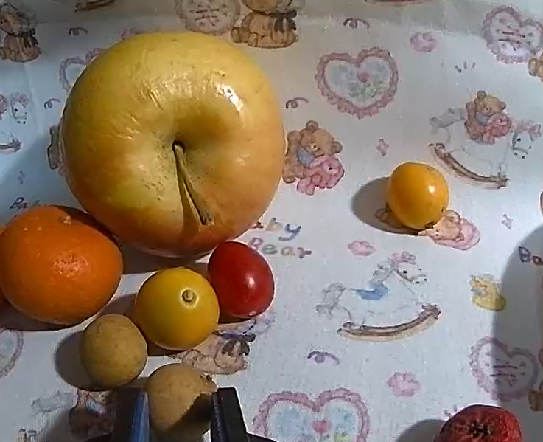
**Question:** What distance separates the tan longan seen at (179, 400) from the camera in meters? Tell me briefly.
**Answer:** I'd estimate 0.113 m.

**Question:** What's the range from the camera to the worktop seen at (437, 83) in meters? Tell me briefly.
**Answer:** About 0.182 m from the camera.

**Question:** farther from camera: point (156, 163) or point (130, 269)? Tell me briefly.
**Answer:** Point (130, 269) is the farther one.

**Question:** Using depth, how far is the worktop seen at (437, 83) from the tan longan seen at (179, 400) in meters? Tell me briefly.
**Answer:** About 0.161 m.

